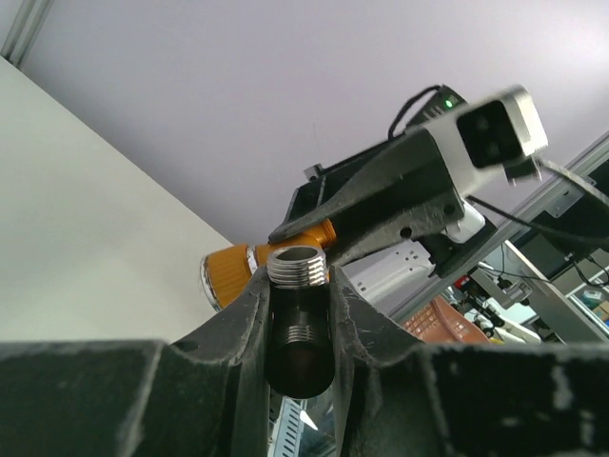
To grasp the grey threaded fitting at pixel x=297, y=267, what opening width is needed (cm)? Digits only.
2.1
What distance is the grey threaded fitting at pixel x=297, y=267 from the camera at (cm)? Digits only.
12.4
